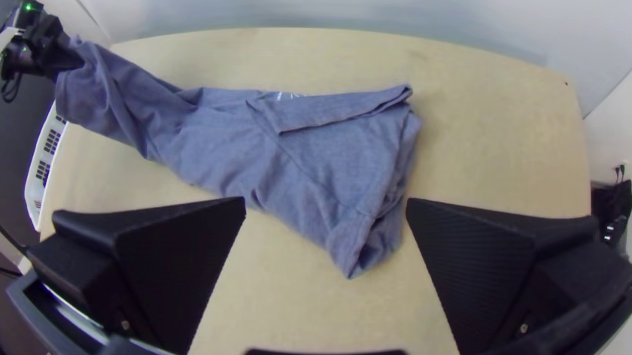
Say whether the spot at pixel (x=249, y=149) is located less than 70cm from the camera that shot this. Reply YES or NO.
YES
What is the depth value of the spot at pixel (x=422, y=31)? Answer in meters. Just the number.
0.447
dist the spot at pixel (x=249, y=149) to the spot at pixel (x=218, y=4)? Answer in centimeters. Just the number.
46.0
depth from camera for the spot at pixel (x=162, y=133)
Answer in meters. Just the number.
0.356
